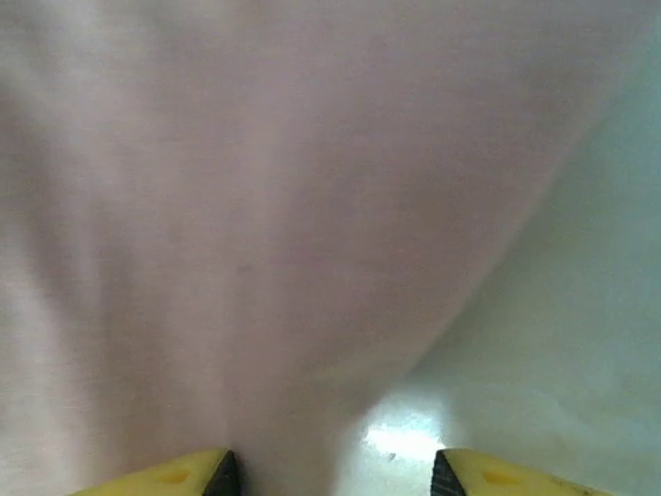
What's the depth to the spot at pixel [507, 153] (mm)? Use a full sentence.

The estimated depth of the spot at pixel [507, 153] from the camera is 83 millimeters.

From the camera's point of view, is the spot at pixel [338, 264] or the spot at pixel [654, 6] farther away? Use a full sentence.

Comparing the spot at pixel [654, 6] with the spot at pixel [338, 264], the object at greater depth is the spot at pixel [338, 264].

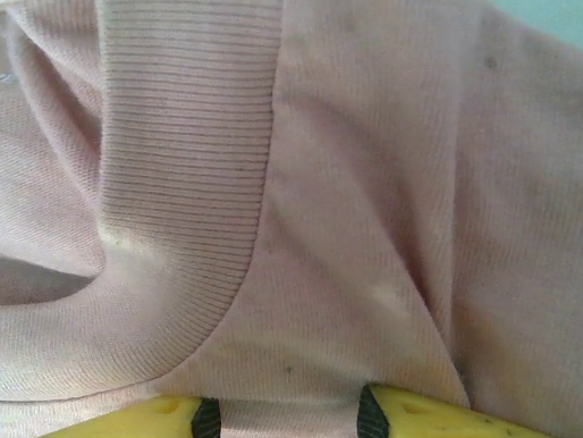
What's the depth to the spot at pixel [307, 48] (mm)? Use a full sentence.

The estimated depth of the spot at pixel [307, 48] from the camera is 75 millimeters.

